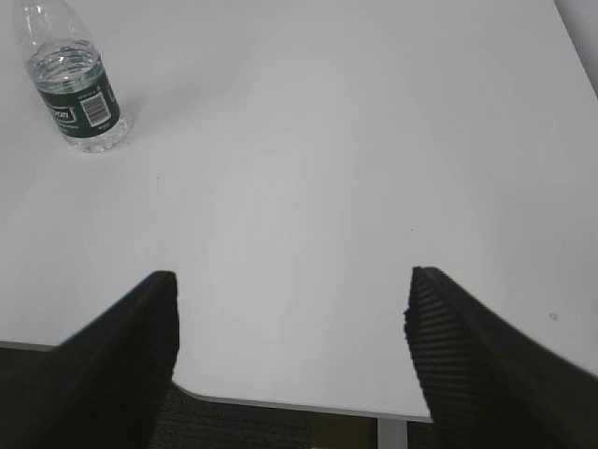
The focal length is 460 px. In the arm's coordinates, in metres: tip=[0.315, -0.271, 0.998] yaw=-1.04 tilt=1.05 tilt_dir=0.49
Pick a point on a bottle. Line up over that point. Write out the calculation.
Bottle: pixel (74, 89)
Going straight down, the gripper lands at: (269, 447)
Gap right in the image ~ -0.166 m
Gap up in the image ~ 0.252 m
Image right, in the arm's axes = (cos(yaw), sin(yaw)) = (cos(-1.04), sin(-1.04)) = (0.506, -0.862)
Image up, in the arm's axes = (-sin(yaw), cos(yaw)) = (0.862, 0.506)
Move = gap right * image right + gap up * image up = -0.166 * (0.506, -0.862) + 0.252 * (0.862, 0.506) = (0.133, 0.271) m
Goal = tip + move = (0.315, -0.271) + (0.133, 0.271) = (0.448, 0.000) m
Length of the move = sqrt(0.133**2 + 0.271**2) = 0.302 m
Lined up before moving (within 0.02 m)? 0.302 >= 0.02, so no
